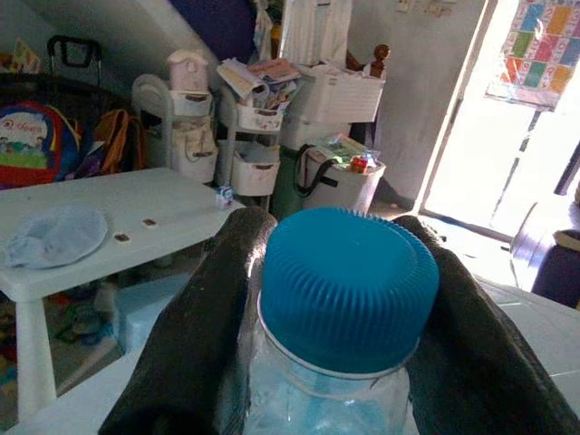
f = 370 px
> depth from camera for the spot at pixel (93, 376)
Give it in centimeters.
25.8
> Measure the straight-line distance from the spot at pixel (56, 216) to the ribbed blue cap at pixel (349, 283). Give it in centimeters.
98.8
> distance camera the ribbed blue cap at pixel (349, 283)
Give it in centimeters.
5.9
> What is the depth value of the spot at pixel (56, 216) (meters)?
0.870
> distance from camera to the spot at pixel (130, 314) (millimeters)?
1012
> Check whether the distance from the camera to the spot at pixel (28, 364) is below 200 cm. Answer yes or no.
Yes.
